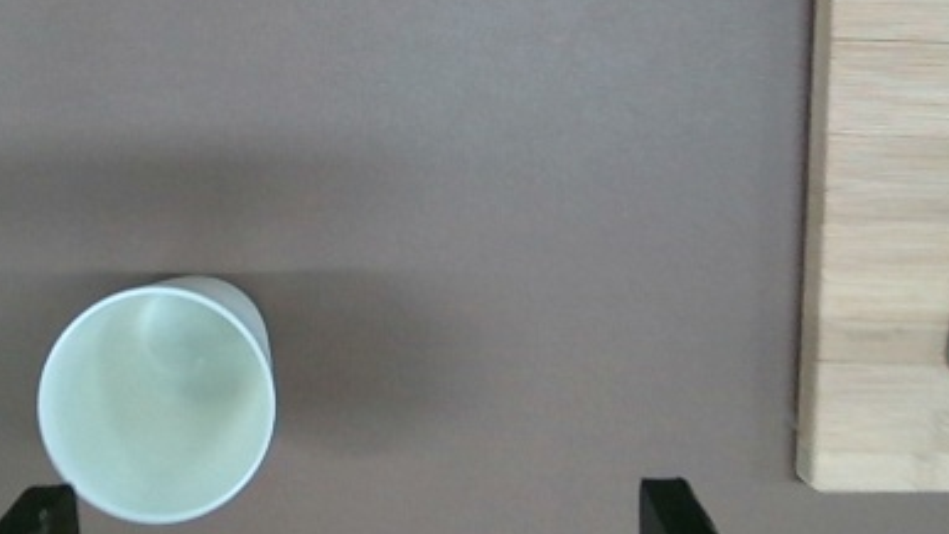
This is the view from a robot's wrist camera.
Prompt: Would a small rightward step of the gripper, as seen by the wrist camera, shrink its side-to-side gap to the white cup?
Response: No

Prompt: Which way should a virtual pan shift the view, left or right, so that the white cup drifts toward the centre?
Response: Left

